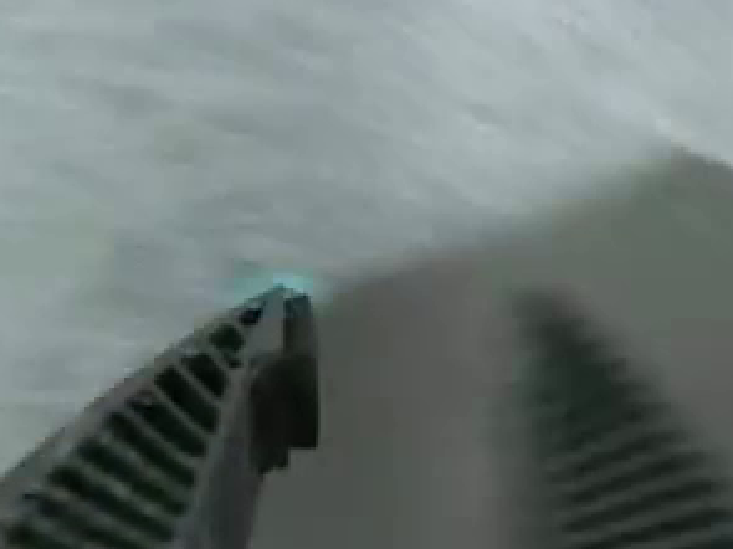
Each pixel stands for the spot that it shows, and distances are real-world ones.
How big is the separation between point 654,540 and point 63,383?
0.540 ft

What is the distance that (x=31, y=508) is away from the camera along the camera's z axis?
0.316 feet

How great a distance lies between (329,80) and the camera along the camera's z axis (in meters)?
0.266

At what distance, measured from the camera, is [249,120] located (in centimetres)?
26.0

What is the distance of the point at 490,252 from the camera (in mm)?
256

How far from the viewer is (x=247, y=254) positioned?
247mm

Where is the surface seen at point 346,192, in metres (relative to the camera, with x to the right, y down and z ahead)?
(-0.005, -0.019, 0.256)

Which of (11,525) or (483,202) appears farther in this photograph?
(483,202)

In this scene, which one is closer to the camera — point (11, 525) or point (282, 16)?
point (11, 525)

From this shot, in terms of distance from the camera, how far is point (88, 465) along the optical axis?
102 mm

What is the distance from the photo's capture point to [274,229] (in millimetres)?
250

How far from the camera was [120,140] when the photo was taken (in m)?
0.256

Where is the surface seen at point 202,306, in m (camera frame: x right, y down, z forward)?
(-0.035, 0.007, 0.241)

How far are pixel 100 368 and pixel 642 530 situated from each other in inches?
6.32

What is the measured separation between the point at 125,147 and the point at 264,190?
3.3 centimetres

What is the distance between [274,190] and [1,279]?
2.41 inches

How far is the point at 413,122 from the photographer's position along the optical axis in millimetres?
265

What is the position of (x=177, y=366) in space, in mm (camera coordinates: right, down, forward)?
(-19, 9, 116)

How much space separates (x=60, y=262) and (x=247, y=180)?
0.144 feet

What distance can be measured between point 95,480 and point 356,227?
158mm
